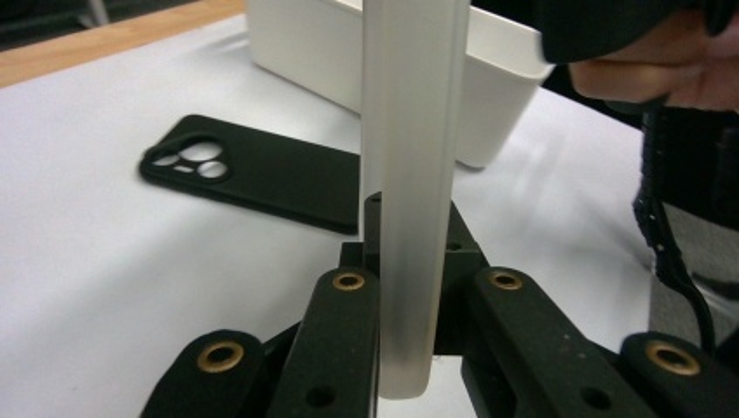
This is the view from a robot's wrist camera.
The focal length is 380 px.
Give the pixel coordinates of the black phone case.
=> (253, 175)
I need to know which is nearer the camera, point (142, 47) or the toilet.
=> No toilet in this image.
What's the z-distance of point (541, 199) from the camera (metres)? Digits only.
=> 0.324
